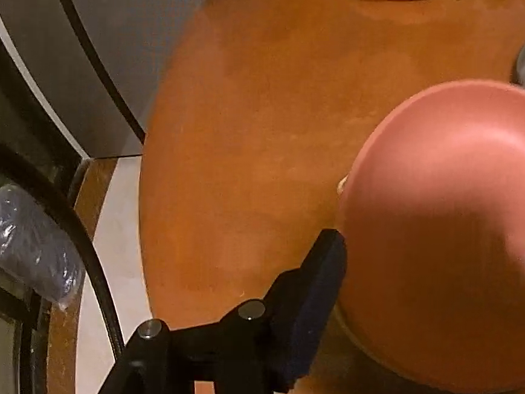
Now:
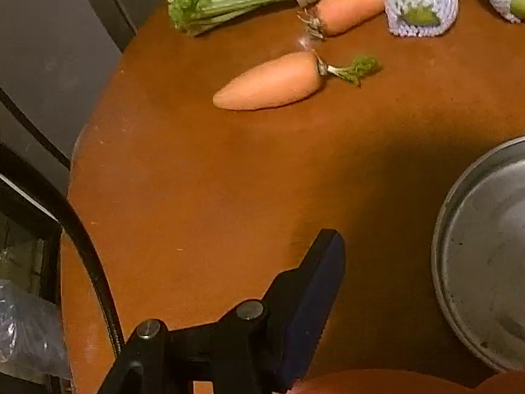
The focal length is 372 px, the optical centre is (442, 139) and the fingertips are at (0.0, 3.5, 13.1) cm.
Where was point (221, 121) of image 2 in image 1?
[351, 7]
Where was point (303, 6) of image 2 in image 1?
out of view
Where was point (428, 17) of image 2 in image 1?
out of view
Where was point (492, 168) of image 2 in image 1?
out of view
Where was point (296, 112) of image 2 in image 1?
[412, 8]
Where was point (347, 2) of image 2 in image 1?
out of view
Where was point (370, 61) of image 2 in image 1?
out of view
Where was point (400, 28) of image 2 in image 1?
out of view
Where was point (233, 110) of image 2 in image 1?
out of view
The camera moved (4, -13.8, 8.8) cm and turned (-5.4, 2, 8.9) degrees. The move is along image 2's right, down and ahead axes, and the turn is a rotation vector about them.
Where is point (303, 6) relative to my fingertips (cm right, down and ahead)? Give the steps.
Match in image 1: out of view, so can't triangulate
Depth ≈ 30.2 cm
Right of the camera ≈ -12.5 cm
Down from the camera ≈ -12.0 cm
Offset = (right, down, depth) − fingertips = (-12.5, -12.0, 30.2) − (0.0, 3.5, 13.1) = (-12.5, -15.5, 17.1) cm
If I closed now, would that point be between the fingertips? no
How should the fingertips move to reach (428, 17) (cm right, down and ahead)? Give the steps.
Match in image 1: out of view, so can't triangulate
Depth ≈ 26.6 cm
Right of the camera ≈ -1.1 cm
Down from the camera ≈ -9.1 cm
Offset = (right, down, depth) − fingertips = (-1.1, -9.1, 26.6) − (0.0, 3.5, 13.1) = (-1.1, -12.6, 13.5) cm
If I closed now, would that point be between the fingertips? no
